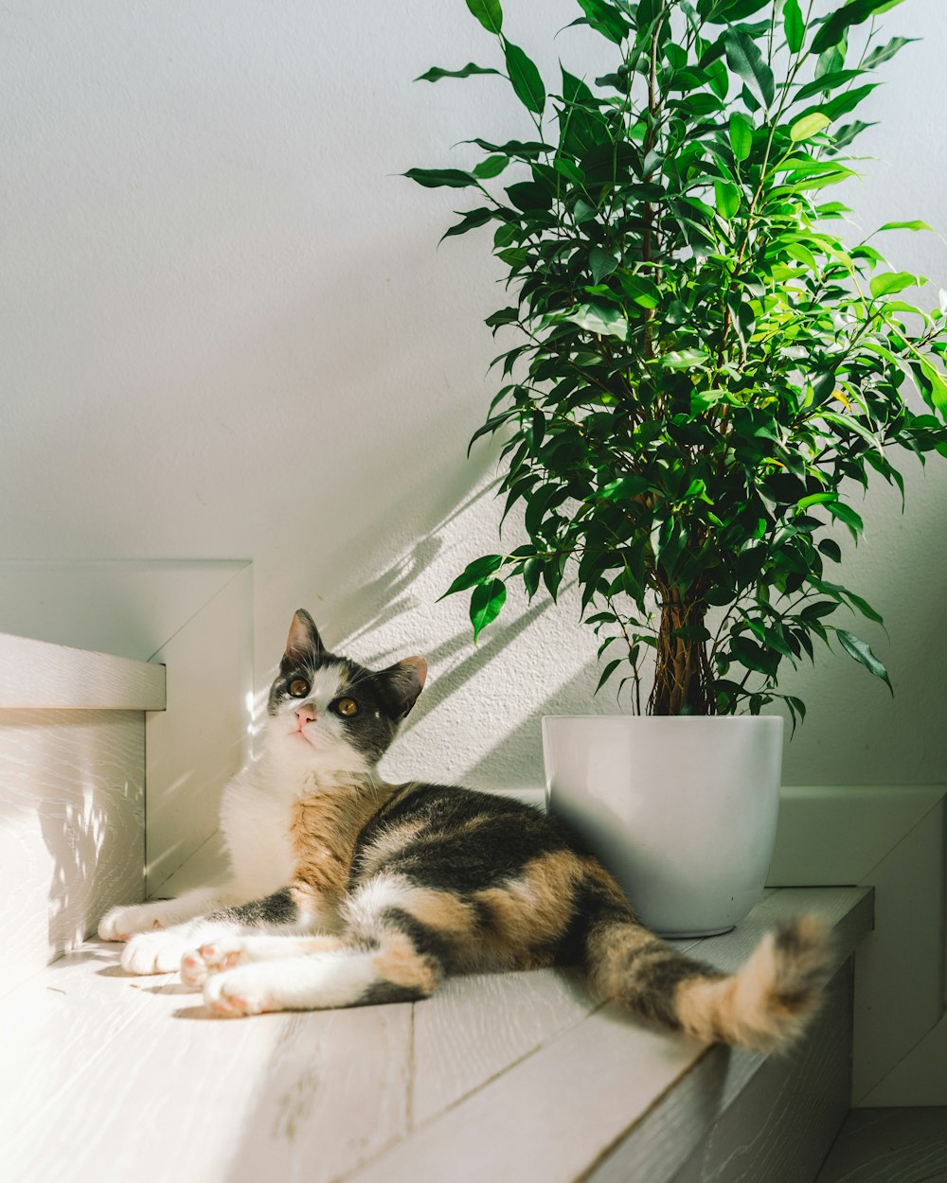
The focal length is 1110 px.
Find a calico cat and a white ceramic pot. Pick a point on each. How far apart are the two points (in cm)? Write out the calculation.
Calico cat: pixel (424, 881), depth ≈ 74.7 cm
White ceramic pot: pixel (672, 809), depth ≈ 80.2 cm
Difference across the image ≈ 18.1 cm
Depth difference = 80.2 − 74.7 = 5.5 cm
Total distance = √(difference across the image² + depth difference²) = √(18.1² + 5.5²) = 18.9 cm
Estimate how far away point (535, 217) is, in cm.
79.3
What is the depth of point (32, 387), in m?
1.075
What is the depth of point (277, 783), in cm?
92.3
